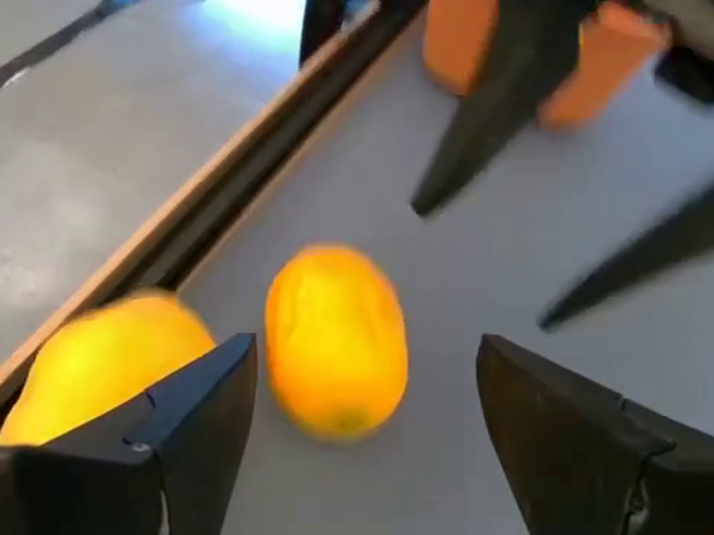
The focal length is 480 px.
[request] How far does the edge rail at (89, 287) lie from the point of view of this shot, in inches? Tell me briefly.
[reply] 8.0 inches from the camera.
[request] how far is the edge rail at (89, 287) off the gripper centerline, left or right, in inches? Tell me briefly.
[reply] Close to 4.3 inches to the left.
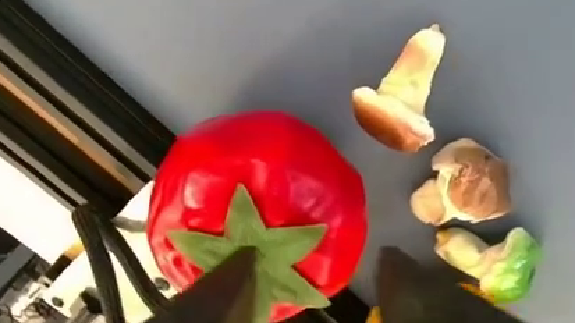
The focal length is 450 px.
[request] How far does the red strawberry at (259, 215) lie from the point of view of this shot, in inches? Tell me briefly.
[reply] 4.9 inches from the camera.
[request] how far is the red strawberry at (259, 215) off the gripper centerline, left or right, in inches? Tell me briefly.
[reply] Close to 0.5 inches to the left.
